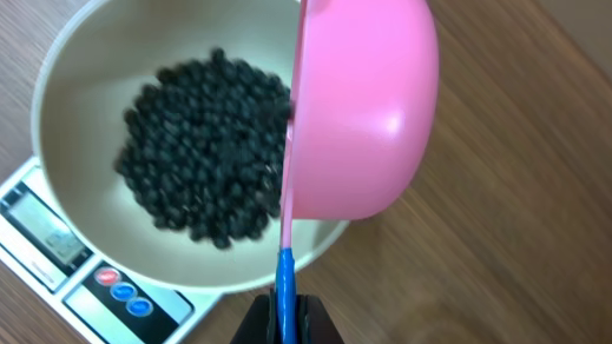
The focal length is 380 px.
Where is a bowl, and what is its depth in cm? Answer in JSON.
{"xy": [178, 11], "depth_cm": 21.8}
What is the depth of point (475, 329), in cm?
31.1
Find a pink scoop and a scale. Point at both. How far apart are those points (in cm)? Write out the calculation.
Pink scoop: pixel (367, 58), depth ≈ 9.4 cm
Scale: pixel (133, 316), depth ≈ 24.8 cm
Gap across the image ≈ 17.1 cm
Depth gap = 24.8 - 9.4 = 15.4 cm
Distance = √(gap across the image² + depth gap²) = √(17.1² + 15.4²) = 23.0 cm
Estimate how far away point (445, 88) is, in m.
0.34
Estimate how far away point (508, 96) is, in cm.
34.8
